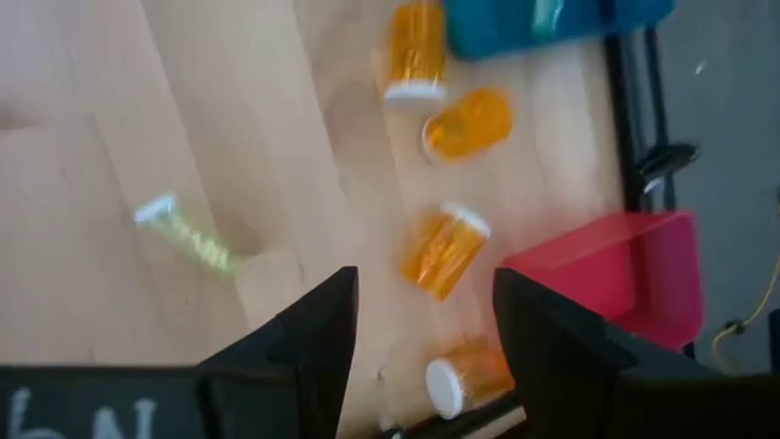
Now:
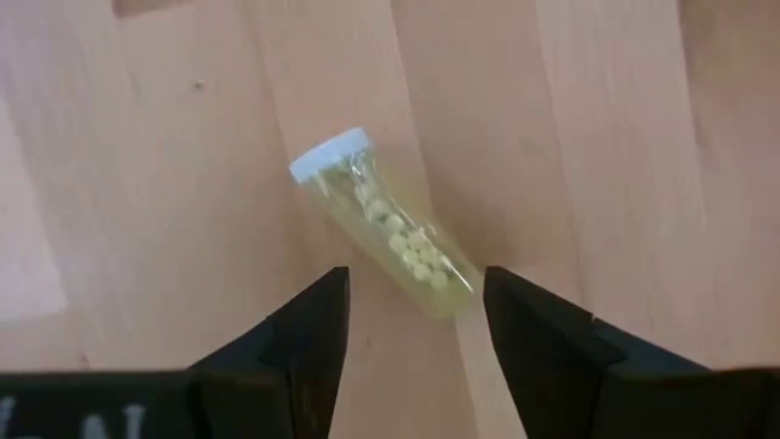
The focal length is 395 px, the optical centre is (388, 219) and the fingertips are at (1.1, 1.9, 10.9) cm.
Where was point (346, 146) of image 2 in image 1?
[164, 198]
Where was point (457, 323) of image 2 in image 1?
[236, 284]
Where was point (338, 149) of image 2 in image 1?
[161, 204]
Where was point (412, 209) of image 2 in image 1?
[202, 225]
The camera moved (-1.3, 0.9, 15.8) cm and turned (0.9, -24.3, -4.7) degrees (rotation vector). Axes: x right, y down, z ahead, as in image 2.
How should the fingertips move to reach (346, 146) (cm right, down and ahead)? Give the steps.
In image 1: (164, 198)
Lens distortion: small
With the camera's turn undone = (164, 198) rotated by (-0.9, 24.3, 4.7) degrees = (353, 197)
Disparity in y = 197 − 146 = 51 px
Pixels from centre = 197 − 219 = -22 px
Depth = (focal length × move down − pixels from centre × move ahead) ÷ disparity = (395 × 0.9 − (-22) × 15.8) ÷ 51 = (355.5 − (-347.6)) ÷ 51 = 703.1 ÷ 51 = 13.8 cm
Right of the camera = (x − centre x) × depth ÷ focal length = (346 − 388) × 13.8 ÷ 395 = -1.5 cm
Down from the camera = (y − centre y) × depth ÷ focal length = (146 − 219) × 13.8 ÷ 395 = -2.6 cm
From the fingertips = (right, down, depth) − fingertips = (-1.5, -2.6, 13.8) − (1.1, 1.9, 10.9) = (-2.6, -4.5, 2.9) cm
Between the fingers? no
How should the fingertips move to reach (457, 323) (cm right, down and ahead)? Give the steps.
In image 1: (236, 284)
Lens distortion: small
With the camera's turn undone = (236, 284) rotated by (-0.9, 24.3, 4.7) degrees = (405, 281)
Disparity in x = 405 − 457 = -52 px
Pixels from centre = 405 − 388 = 17 px
Depth = (focal length × move right − pixels from centre × move ahead) ÷ disparity = (395 × (-1.3) − 17 × 15.8) ÷ (-52) = (-513.5 − 268.6) ÷ (-52) = -782.1 ÷ (-52) = 15.0 cm
Right of the camera = (x − centre x) × depth ÷ focal length = (457 − 388) × 15.0 ÷ 395 = 2.6 cm
Down from the camera = (y − centre y) × depth ÷ focal length = (323 − 219) × 15.0 ÷ 395 = 3.9 cm
From the fingertips = (right, down, depth) − fingertips = (2.6, 3.9, 15.0) − (1.1, 1.9, 10.9) = (1.5, 2.0, 4.1) cm
Between the fingers? no
